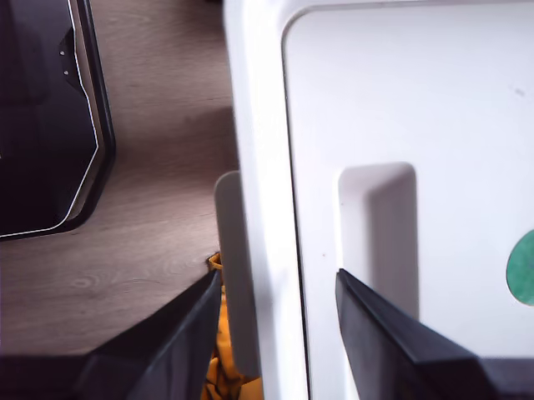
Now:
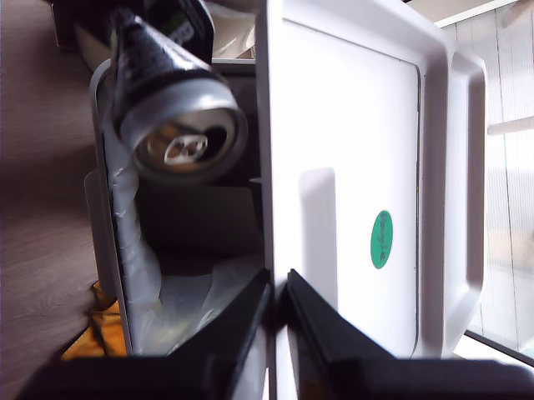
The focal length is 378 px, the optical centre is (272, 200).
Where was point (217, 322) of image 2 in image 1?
on the gripper
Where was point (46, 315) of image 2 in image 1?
[160, 281]
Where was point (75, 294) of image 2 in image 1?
[190, 265]
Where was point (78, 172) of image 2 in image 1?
[208, 136]
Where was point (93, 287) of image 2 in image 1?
[208, 260]
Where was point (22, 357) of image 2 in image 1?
[133, 320]
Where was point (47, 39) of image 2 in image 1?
out of view
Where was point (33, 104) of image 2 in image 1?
[172, 58]
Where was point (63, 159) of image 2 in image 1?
[195, 121]
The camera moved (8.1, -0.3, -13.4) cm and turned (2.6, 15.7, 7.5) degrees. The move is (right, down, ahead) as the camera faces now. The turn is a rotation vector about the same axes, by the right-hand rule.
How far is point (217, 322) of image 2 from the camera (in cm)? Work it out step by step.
Same point in image 1: it moves with the camera, so can't triangulate
Depth ≈ 9.2 cm
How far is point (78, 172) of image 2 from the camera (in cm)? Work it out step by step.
Same point in image 1: (208, 136)
Lens distortion: small
Without the rotation = (208, 136) rotated by (-2.6, -15.7, -7.5) degrees = (87, 165)
Parallax in x = 87 - 78 = 9 px, too small to triangulate
Depth ≈ 86.3 cm
